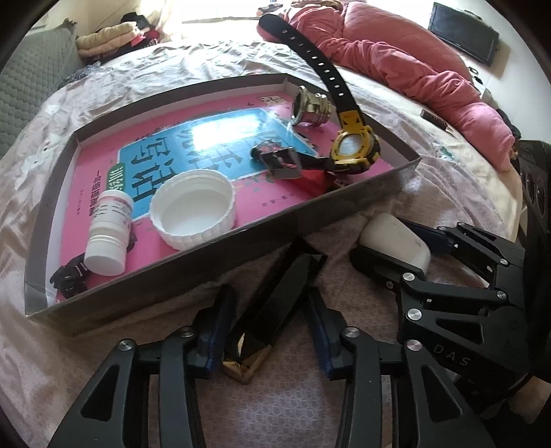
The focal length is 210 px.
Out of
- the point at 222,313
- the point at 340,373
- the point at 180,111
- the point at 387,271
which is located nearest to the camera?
the point at 340,373

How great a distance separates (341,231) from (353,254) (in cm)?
1.8

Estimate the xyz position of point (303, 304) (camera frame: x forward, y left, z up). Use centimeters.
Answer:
(10.9, -1.7, -3.6)

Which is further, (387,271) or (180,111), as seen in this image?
(180,111)

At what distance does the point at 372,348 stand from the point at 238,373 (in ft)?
0.196

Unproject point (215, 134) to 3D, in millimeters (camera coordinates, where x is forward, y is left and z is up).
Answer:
(179, 54, 96)

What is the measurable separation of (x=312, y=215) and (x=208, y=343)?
3.10 inches

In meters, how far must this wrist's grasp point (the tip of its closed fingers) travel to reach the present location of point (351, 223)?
0.071

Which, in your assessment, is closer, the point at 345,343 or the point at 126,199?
the point at 345,343

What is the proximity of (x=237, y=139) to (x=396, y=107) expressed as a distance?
0.404m

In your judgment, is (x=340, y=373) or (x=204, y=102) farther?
(x=204, y=102)

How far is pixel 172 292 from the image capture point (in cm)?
9.8

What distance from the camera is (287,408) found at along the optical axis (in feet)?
0.251

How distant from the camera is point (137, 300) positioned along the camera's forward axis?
0.284ft

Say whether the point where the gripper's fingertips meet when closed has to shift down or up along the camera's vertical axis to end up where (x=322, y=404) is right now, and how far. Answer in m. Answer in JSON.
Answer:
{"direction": "down", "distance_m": 0.048}

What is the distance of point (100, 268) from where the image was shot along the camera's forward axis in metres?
0.086

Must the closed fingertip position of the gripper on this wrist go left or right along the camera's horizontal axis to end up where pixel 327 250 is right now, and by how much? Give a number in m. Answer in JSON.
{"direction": "right", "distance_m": 0.035}

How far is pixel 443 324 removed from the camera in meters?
0.066

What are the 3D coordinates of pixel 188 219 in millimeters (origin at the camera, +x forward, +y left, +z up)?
(117, 49, 10)

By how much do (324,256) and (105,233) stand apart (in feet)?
0.404

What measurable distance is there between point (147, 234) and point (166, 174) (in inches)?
2.15

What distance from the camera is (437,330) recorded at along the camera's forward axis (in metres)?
0.063

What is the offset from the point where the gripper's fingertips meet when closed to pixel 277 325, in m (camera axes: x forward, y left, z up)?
(-0.035, -0.003, -0.008)

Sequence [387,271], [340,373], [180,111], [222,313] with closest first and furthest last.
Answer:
1. [340,373]
2. [222,313]
3. [387,271]
4. [180,111]

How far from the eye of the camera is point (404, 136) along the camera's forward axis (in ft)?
0.786

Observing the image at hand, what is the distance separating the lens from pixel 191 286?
103mm

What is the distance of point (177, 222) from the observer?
0.378 ft
